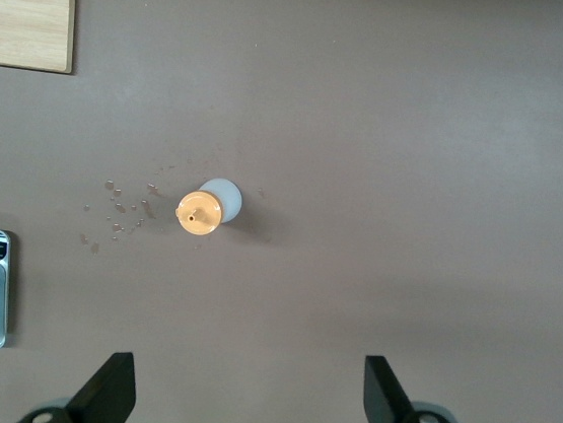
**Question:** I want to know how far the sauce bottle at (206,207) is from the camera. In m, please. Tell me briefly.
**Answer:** Looks like 0.467 m.

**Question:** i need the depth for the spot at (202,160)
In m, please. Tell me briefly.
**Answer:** Around 0.622 m.

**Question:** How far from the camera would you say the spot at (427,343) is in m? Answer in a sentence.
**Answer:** I'd say 0.658 m.

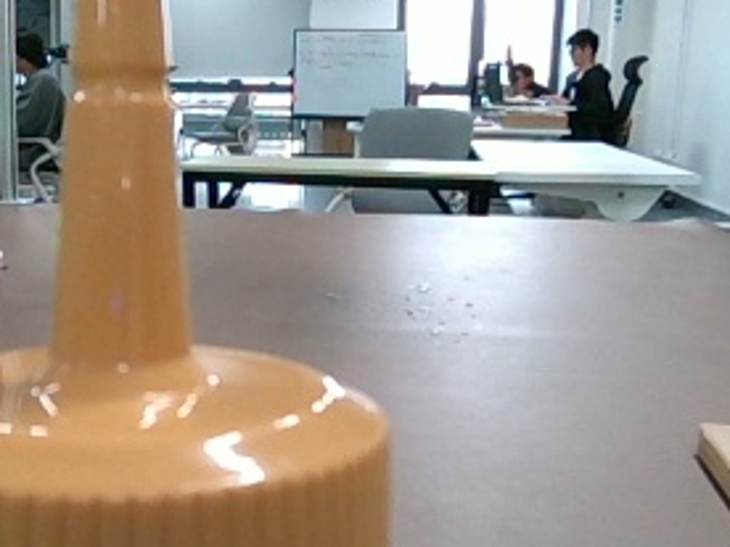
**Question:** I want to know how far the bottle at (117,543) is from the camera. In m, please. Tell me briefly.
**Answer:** Looks like 0.081 m.

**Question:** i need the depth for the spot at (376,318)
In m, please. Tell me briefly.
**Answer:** Around 0.895 m.

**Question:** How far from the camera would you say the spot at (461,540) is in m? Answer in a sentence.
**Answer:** I'd say 0.462 m.

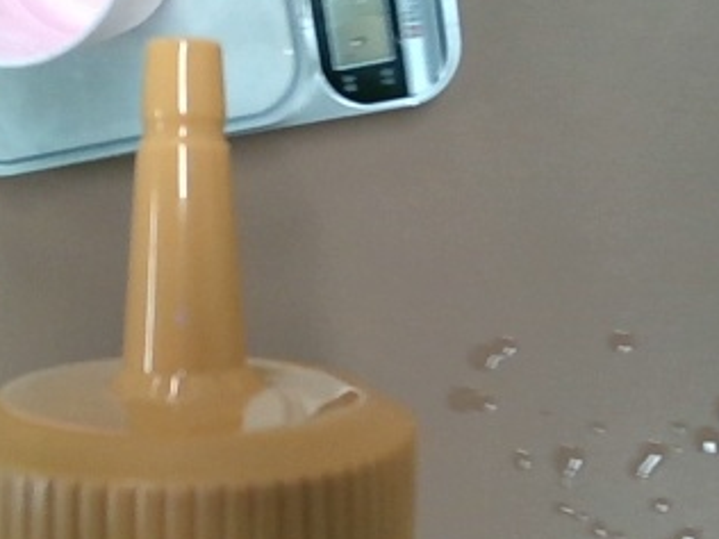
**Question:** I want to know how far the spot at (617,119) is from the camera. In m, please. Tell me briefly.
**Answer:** Looks like 0.352 m.

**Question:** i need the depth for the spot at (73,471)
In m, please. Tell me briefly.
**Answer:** Around 0.076 m.

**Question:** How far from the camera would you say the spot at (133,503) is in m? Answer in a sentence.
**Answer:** I'd say 0.075 m.

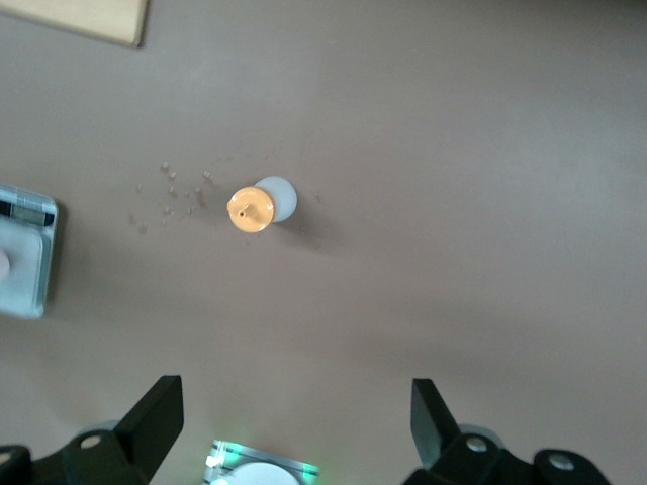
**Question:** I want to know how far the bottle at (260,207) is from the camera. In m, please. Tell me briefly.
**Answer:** Looks like 0.452 m.

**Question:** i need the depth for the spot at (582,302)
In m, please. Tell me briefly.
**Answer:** Around 0.619 m.

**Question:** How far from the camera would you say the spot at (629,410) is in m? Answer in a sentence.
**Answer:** I'd say 0.650 m.

